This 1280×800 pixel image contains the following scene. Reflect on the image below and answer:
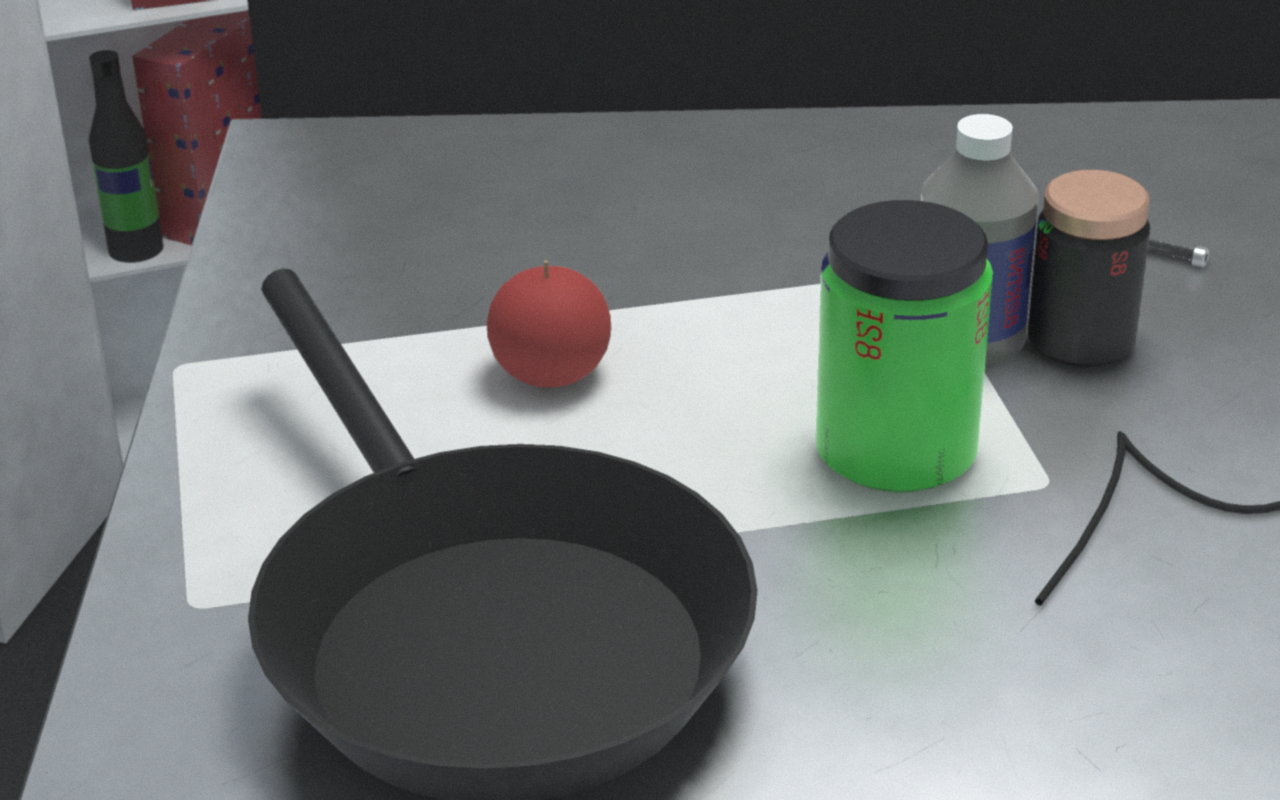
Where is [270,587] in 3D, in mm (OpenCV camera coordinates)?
(-177, 90, 1071)

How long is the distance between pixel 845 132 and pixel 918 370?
0.427m

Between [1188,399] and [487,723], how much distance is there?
0.462 m

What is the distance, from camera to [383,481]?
113.7 centimetres

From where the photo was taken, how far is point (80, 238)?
2366 millimetres

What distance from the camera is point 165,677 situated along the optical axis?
3.538ft

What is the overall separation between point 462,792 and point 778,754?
0.147 m

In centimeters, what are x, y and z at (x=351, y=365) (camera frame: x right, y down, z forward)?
(-15.4, -1.8, 119.7)

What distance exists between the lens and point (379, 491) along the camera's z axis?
3.725ft

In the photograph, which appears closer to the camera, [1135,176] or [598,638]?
[598,638]

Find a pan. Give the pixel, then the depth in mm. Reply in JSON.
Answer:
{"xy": [493, 603], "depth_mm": 1113}

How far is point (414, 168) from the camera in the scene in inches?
59.04

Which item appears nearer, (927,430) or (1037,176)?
(927,430)

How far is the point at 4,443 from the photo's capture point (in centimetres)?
227.6

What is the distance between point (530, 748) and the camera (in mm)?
1027

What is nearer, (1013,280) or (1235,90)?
(1013,280)

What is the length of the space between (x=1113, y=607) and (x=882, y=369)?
6.52 inches

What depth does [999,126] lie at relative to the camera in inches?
48.79
